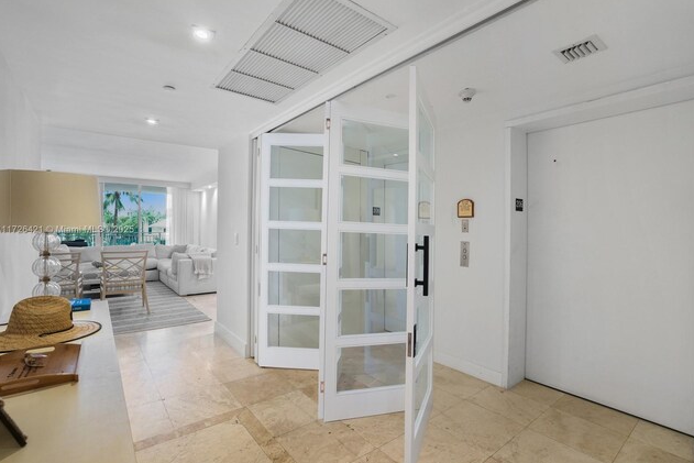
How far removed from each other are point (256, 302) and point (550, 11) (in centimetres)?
312

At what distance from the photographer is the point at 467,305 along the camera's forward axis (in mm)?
3145

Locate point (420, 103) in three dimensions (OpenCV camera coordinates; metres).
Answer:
(0.40, -0.70, 1.85)

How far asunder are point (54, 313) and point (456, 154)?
316cm

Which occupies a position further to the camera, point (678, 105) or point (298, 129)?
point (298, 129)

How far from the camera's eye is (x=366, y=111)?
7.89ft

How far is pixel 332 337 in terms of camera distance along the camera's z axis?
2377mm

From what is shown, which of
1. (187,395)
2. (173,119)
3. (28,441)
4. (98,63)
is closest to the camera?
(28,441)

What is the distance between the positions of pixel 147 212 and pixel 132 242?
92 cm

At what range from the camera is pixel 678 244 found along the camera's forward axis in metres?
2.30

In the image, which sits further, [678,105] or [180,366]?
[180,366]

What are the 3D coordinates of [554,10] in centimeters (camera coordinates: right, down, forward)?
(93, -99, 152)

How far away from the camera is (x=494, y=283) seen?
294cm

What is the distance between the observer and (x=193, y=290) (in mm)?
6387

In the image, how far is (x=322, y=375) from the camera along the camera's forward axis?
7.79ft

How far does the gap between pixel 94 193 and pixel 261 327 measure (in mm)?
2068

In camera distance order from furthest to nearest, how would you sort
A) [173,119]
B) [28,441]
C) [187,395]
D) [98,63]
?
[173,119] > [187,395] > [98,63] > [28,441]

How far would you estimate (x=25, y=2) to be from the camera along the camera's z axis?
1.53 metres

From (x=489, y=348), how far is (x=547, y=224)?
1.18 metres

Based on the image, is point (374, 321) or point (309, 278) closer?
point (374, 321)

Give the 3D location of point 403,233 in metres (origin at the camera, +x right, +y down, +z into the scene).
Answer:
(0.41, 0.02, 2.45)

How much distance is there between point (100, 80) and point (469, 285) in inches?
132

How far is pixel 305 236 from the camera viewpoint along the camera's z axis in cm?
327
